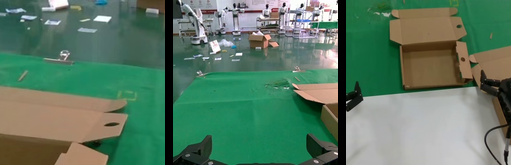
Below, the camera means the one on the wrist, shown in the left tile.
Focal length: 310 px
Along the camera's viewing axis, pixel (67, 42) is 318 cm out.
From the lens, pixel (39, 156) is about 43 cm away.
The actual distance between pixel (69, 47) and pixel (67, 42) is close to 15 cm.
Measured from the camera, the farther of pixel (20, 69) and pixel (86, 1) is pixel (86, 1).
